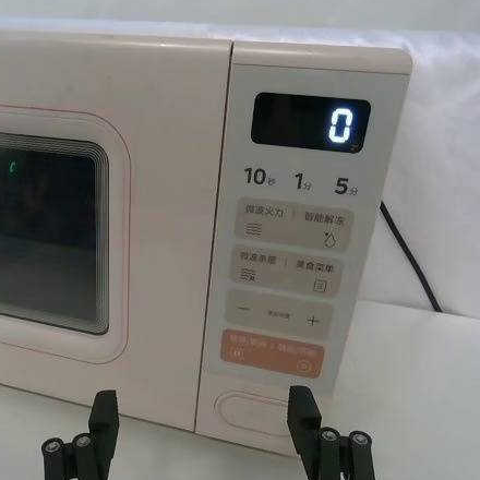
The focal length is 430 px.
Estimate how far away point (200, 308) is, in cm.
25.5
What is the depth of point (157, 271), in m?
0.254
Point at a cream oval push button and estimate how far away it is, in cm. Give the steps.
Location: (268, 220)
Endpoints: (235, 217), (350, 231)
Span in pixels = sqrt((350 - 235)**2 + (231 - 217)**2) = 116 px
True span ~ 5.9 cm
Depth = focal length * true span / span in pixels = 430 * 5.9 / 116 = 21.9 cm
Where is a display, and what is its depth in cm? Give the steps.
Location: (288, 120)
Endpoints: (253, 117), (366, 127)
Span in pixels = sqrt((366 - 253)**2 + (127 - 117)**2) = 113 px
True span ~ 5.3 cm
Depth = focal length * true span / span in pixels = 430 * 5.3 / 113 = 20.2 cm
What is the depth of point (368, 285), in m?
0.534
